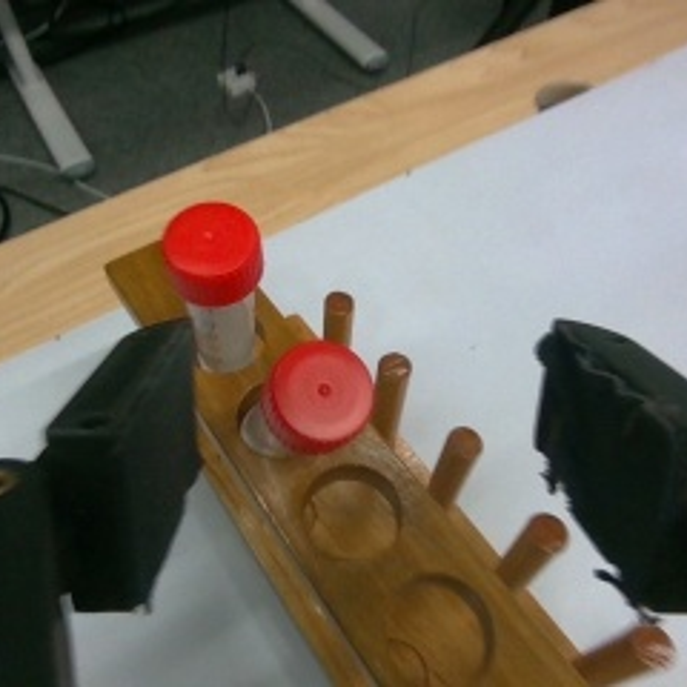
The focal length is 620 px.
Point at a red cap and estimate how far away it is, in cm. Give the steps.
Pixel: (213, 236)
Endpoints: (213, 204), (213, 304)
Size in the image = 304 - 204 = 100 px
Physical size: about 2.1 cm
Depth = focal length * physical size / size in the image = 620 * 2.1 / 100 = 13.0 cm
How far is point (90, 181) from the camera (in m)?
1.294
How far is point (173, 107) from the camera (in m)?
1.441
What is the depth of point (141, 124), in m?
1.406
